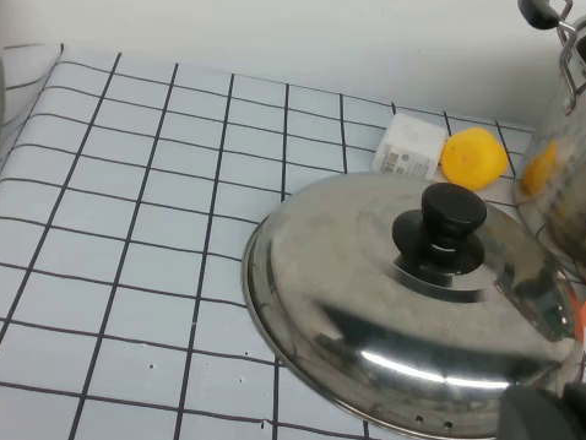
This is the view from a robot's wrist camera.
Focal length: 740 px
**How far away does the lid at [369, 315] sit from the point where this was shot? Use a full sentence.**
From the look of it, the lid at [369, 315] is 41.2 cm from the camera.

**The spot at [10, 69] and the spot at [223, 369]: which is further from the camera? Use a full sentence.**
Measured from the camera, the farther of the spot at [10, 69] and the spot at [223, 369] is the spot at [10, 69].

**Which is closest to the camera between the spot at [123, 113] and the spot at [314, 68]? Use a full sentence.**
The spot at [123, 113] and the spot at [314, 68] differ in depth, and the closer of them is the spot at [123, 113].

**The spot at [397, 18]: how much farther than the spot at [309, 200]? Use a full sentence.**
The depth of the spot at [397, 18] exceeds that of the spot at [309, 200] by 19.1 cm.

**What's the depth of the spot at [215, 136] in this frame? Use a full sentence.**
The depth of the spot at [215, 136] is 61.6 cm.

